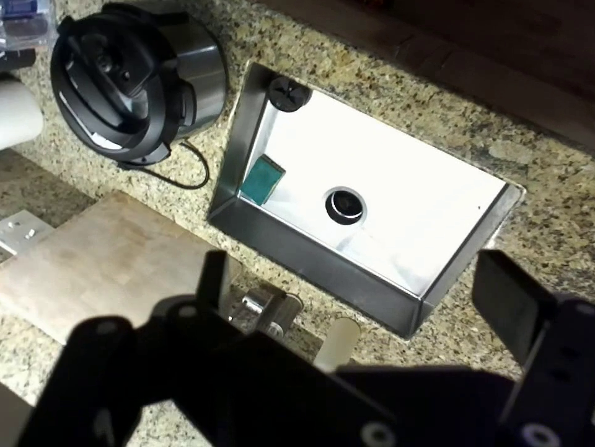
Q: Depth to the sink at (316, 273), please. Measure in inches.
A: 39.5 inches
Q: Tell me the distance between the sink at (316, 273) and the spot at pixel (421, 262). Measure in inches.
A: 8.9 inches
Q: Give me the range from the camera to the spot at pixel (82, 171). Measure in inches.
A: 43.5 inches
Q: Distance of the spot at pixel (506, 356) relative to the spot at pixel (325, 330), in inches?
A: 14.0 inches
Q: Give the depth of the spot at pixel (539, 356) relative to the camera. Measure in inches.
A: 3.8 inches
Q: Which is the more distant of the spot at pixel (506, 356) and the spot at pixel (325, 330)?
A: The spot at pixel (325, 330)
